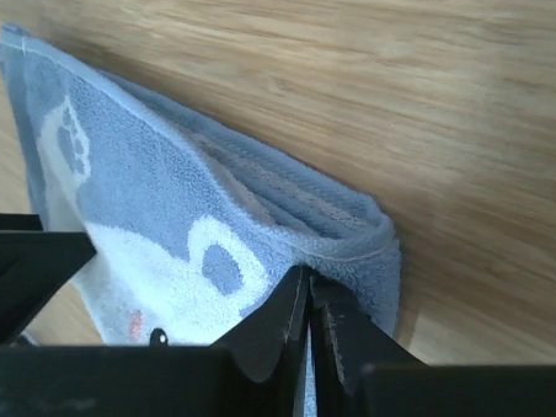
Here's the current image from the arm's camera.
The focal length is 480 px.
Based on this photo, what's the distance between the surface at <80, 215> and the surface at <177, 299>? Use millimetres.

80

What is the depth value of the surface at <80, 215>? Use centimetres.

25.6

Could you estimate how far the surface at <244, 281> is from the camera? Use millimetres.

169

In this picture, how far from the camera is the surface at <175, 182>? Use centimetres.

17.9

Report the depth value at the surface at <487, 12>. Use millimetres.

94

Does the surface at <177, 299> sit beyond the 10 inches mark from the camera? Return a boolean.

False

